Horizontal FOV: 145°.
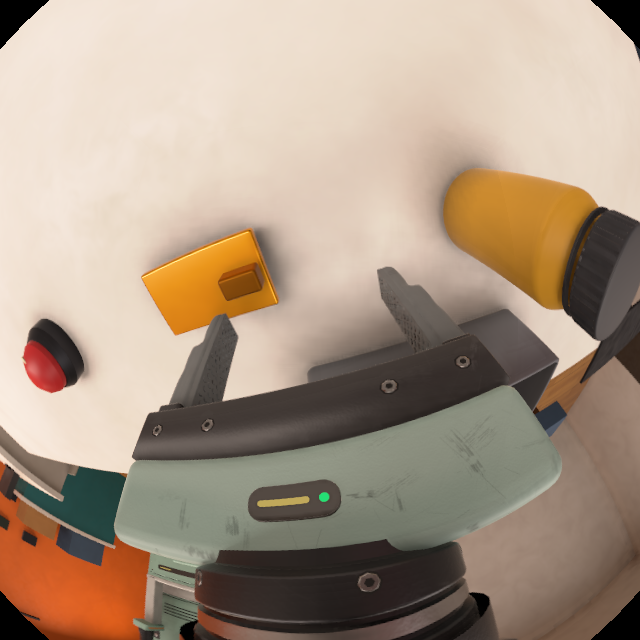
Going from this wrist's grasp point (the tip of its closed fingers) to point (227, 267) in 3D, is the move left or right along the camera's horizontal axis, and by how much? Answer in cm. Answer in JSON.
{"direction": "left", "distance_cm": 4.9}

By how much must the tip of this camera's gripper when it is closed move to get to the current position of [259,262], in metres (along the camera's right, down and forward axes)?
(-0.028, -0.027, 0.000)

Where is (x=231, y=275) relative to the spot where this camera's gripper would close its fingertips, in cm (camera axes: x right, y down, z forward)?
(-4.2, -1.7, -1.2)

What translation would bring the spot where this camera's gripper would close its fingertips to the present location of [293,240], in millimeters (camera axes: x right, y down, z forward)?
(-8, -44, 12)

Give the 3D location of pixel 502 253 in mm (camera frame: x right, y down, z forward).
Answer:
(97, -35, 107)

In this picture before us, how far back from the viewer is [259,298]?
0.17 meters

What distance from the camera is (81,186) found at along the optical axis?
0.11 meters

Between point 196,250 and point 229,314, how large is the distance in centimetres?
5.1

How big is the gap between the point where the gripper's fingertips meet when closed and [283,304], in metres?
0.04

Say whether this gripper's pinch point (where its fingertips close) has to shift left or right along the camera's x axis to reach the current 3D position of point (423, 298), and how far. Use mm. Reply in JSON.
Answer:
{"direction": "right", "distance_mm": 57}

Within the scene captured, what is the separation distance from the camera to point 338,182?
145 mm

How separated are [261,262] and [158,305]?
0.09m

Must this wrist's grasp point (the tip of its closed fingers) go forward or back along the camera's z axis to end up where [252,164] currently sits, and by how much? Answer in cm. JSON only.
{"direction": "back", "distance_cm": 1.9}

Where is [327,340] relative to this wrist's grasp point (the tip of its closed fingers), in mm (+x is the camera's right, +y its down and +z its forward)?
(16, 27, 61)

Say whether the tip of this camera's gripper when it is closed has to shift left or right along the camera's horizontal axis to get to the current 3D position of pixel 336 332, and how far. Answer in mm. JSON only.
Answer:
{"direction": "right", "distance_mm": 24}

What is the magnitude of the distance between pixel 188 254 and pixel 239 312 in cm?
5.4

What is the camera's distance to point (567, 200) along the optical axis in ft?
0.21

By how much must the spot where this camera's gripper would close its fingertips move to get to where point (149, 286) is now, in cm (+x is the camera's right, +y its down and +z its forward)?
(-11.1, -1.4, -0.2)

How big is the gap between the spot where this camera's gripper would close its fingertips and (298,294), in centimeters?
3.7

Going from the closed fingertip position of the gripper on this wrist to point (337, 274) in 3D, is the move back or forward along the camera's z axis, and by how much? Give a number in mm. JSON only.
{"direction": "forward", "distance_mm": 29}
